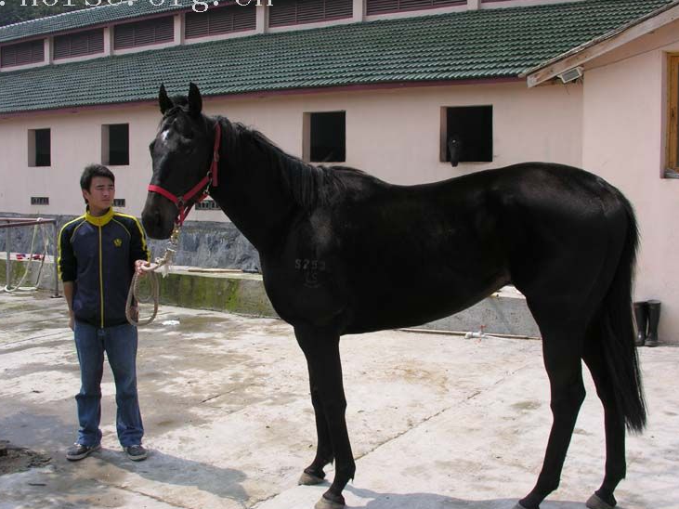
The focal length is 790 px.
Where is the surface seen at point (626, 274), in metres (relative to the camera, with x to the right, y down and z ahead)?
(1.42, 0.10, 3.95)

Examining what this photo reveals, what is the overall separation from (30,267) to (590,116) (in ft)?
27.5

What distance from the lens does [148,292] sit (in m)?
10.6

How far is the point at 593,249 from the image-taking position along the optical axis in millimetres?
3780

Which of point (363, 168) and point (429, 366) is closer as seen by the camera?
point (429, 366)

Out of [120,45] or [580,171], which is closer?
[580,171]

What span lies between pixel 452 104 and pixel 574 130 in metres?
1.95

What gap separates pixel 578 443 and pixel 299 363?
2940 mm

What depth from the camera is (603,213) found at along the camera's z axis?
3.81 metres

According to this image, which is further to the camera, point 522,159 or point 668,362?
point 522,159

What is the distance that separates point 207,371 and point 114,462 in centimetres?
227

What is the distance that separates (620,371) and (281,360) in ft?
12.9

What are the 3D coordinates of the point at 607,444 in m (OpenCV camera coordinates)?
(1.35, 0.96, 4.01)

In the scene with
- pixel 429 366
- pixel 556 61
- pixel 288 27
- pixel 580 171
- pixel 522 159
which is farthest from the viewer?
pixel 288 27

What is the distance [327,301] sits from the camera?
3913mm

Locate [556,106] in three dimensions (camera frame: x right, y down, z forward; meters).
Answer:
(3.10, -2.11, 11.40)

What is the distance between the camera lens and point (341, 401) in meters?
4.02

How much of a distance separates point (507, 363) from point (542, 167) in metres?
3.47

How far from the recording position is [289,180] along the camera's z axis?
4048mm

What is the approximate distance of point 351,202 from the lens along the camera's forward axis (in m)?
4.04

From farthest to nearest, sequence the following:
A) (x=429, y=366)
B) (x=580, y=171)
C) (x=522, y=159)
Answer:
(x=522, y=159) > (x=429, y=366) > (x=580, y=171)

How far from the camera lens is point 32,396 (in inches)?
245

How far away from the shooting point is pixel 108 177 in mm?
4753
